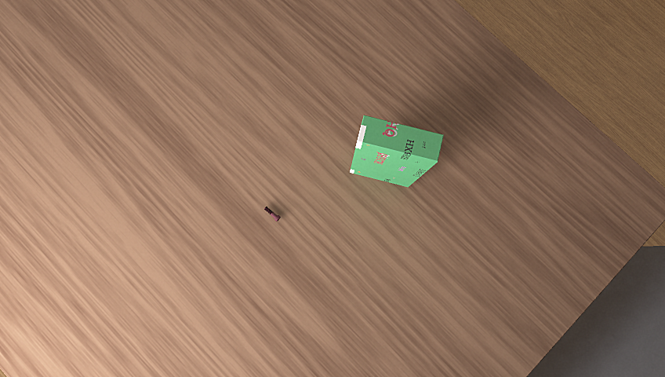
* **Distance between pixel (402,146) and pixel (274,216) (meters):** 0.24
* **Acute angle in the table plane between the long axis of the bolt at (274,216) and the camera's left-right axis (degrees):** 40
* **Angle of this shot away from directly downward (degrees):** 8
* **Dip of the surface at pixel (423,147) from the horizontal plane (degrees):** 0
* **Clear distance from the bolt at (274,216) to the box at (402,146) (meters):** 0.12
